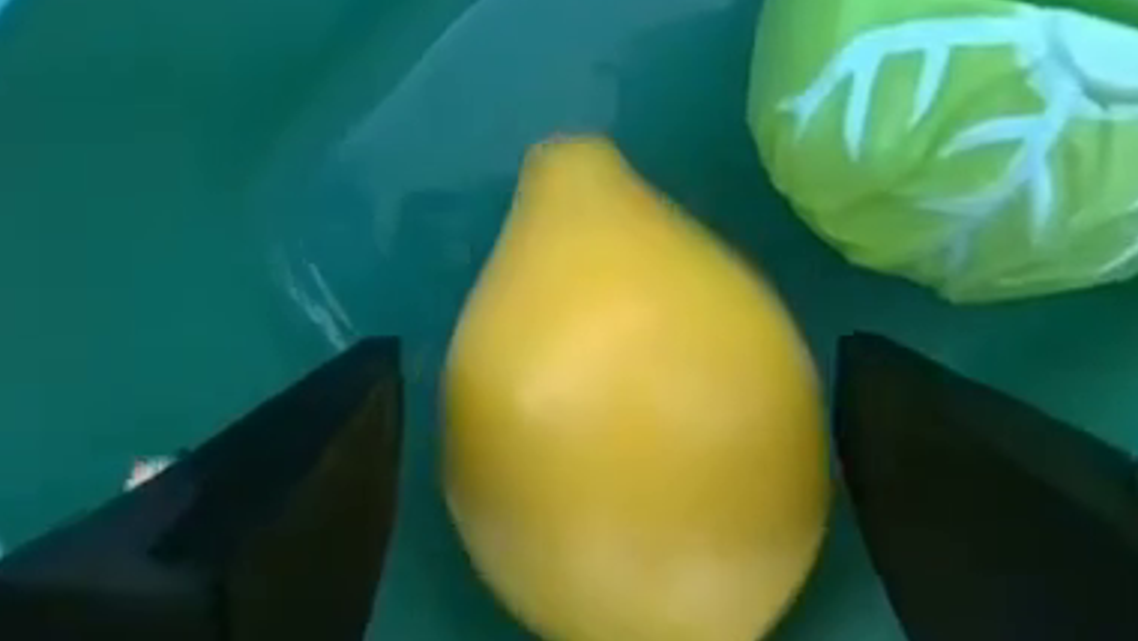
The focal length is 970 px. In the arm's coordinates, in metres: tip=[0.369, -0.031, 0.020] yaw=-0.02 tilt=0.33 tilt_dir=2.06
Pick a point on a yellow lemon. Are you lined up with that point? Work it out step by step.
Yellow lemon: pixel (624, 426)
Spot straight below the gripper: (618, 372)
Error right in the picture ~ 0.001 m
Error up in the picture ~ -0.001 m
Picture right, in the arm's axes = (cos(yaw), sin(yaw)) = (cos(-0.02), sin(-0.02)) = (1.000, -0.020)
Picture up, in the arm's axes = (-sin(yaw), cos(yaw)) = (0.020, 1.000)
Move = error right * picture right + error up * picture up = 0.001 * (1.000, -0.020) + (-0.001) * (0.020, 1.000) = (0.001, -0.001) m
New position = tip + move = (0.369, -0.031) + (0.001, -0.001) = (0.370, -0.032) m
Length of the move = sqrt(0.001**2 + (-0.001)**2) = 0.001 m
Lined up (within 0.02 m)? 0.001 < 0.02, so yes
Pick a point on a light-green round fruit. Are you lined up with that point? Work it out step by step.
Light-green round fruit: pixel (1028, 25)
Spot straight below the gripper: (618, 372)
Error right in the picture ~ 0.034 m
Error up in the picture ~ 0.036 m
Picture right, in the arm's axes = (cos(yaw), sin(yaw)) = (cos(-0.02), sin(-0.02)) = (1.000, -0.020)
Picture up, in the arm's axes = (-sin(yaw), cos(yaw)) = (0.020, 1.000)
Move = error right * picture right + error up * picture up = 0.034 * (1.000, -0.020) + 0.036 * (0.020, 1.000) = (0.035, 0.035) m
New position = tip + move = (0.369, -0.031) + (0.035, 0.035) = (0.404, 0.004) m
Length of the move = sqrt(0.035**2 + 0.035**2) = 0.049 m
Lined up (within 0.02 m)? 0.049 >= 0.02, so no
